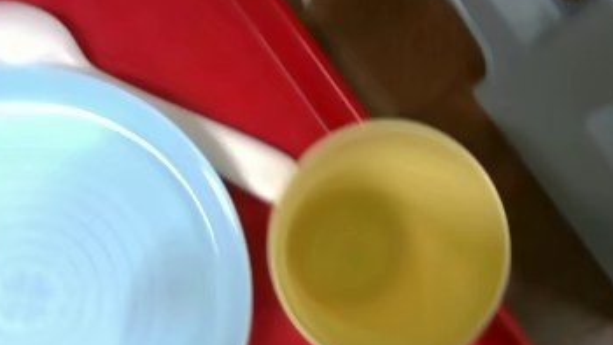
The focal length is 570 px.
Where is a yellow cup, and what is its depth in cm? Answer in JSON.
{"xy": [387, 223], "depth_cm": 24.5}
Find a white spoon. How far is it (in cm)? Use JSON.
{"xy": [14, 35], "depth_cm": 23.3}
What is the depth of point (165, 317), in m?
0.235
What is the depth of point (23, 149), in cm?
23.3
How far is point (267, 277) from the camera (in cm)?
24.7
